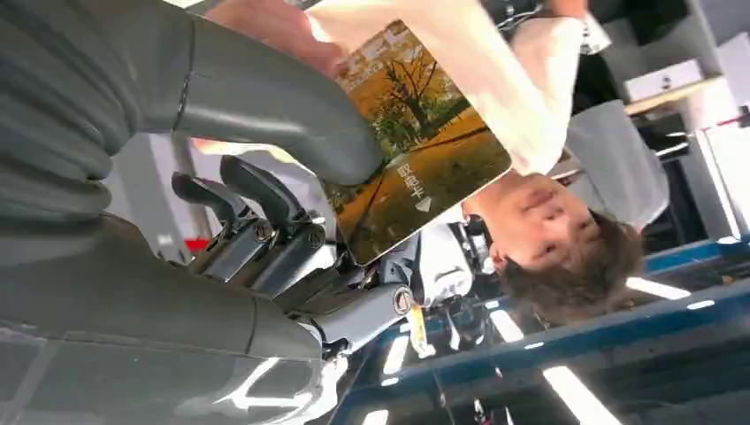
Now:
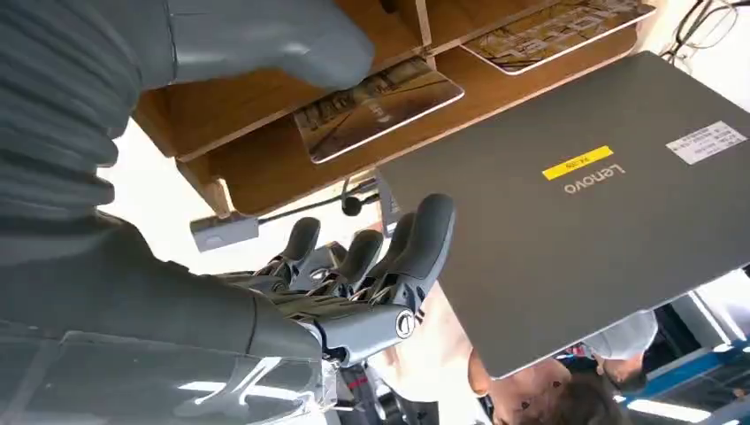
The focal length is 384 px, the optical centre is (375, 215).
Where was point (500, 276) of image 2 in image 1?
out of view
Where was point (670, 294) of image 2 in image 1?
out of view
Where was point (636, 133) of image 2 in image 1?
out of view
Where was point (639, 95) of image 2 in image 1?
out of view
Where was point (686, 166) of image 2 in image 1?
out of view
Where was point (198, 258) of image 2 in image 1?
out of view
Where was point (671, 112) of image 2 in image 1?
out of view
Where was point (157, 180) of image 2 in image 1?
out of view
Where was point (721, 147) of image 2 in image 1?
out of view
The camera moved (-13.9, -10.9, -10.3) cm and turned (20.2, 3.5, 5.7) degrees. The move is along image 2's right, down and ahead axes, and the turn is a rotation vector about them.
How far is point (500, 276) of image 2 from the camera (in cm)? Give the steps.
Same point in image 1: out of view, so can't triangulate
Depth ≈ 32.1 cm
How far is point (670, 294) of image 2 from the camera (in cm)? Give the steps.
Same point in image 1: out of view, so can't triangulate
Depth ≈ 28.8 cm
